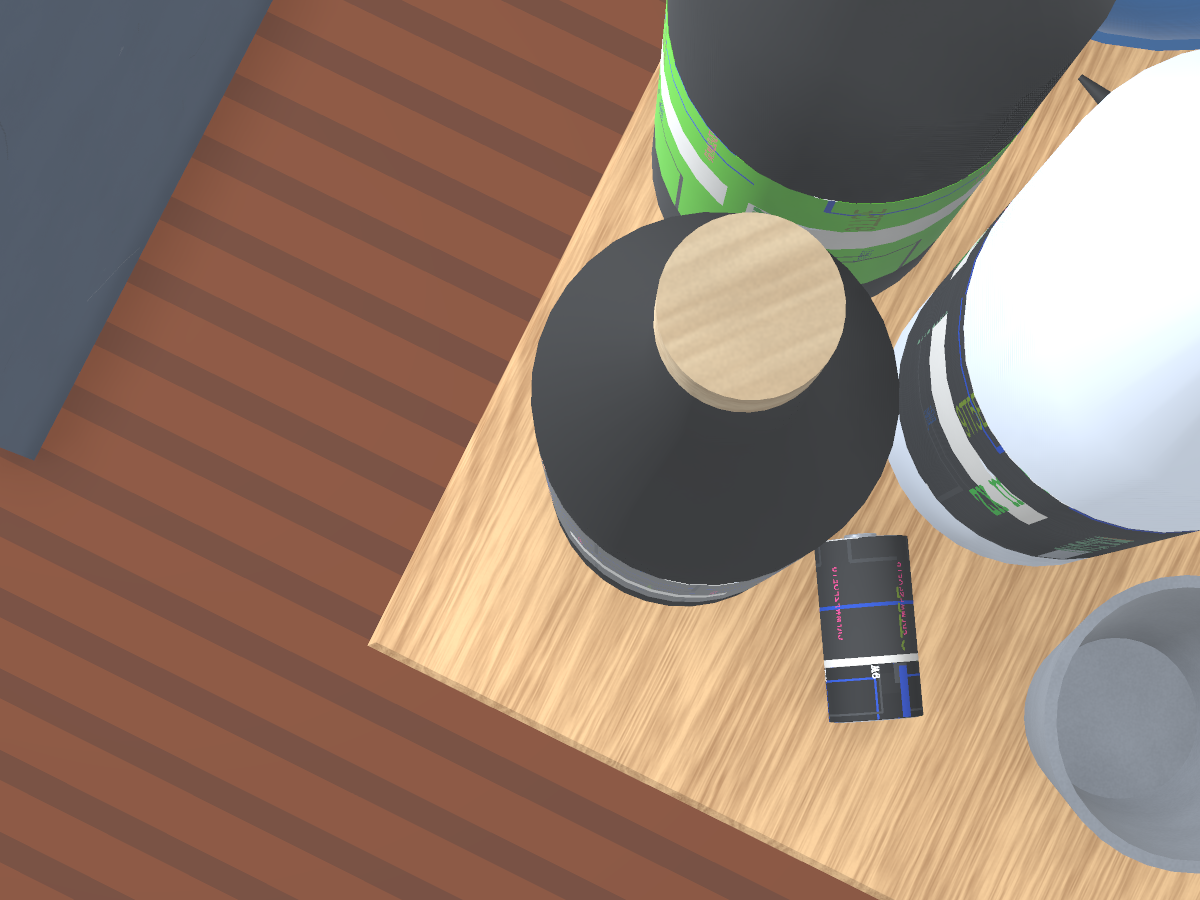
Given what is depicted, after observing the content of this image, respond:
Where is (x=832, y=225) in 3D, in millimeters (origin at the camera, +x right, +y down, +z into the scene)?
(54, -52, 551)

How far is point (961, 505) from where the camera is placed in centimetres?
61.1

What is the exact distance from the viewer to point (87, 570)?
1346 mm

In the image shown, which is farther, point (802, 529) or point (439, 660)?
point (439, 660)

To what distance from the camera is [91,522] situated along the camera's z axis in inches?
53.08

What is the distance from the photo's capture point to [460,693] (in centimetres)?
133.9

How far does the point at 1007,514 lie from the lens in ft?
1.889

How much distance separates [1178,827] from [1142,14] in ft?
0.742

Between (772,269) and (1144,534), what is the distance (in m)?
0.184

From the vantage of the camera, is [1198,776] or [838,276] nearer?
[838,276]

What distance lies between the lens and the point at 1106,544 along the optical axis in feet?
1.857

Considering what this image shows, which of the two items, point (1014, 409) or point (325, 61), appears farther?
point (325, 61)

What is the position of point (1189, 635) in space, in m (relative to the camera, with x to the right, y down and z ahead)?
(0.158, 0.050, 0.637)

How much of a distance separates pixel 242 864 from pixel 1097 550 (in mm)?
835

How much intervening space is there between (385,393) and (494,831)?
25.5cm

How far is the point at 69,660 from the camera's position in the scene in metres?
1.341

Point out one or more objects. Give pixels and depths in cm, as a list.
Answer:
- cup (1128, 722): 66.4 cm

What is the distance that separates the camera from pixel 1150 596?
59.0cm
